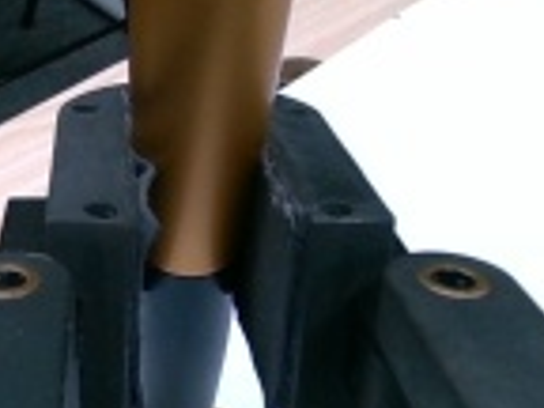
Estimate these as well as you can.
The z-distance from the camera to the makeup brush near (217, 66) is 85 millimetres.
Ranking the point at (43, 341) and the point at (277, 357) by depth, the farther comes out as the point at (277, 357).
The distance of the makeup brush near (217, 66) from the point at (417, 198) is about 284 millimetres.
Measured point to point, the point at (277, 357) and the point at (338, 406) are 8 millimetres apart.
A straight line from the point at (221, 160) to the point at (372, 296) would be 23 millimetres long.
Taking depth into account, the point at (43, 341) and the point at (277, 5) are 41 millimetres apart.
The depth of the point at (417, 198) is 361 millimetres.
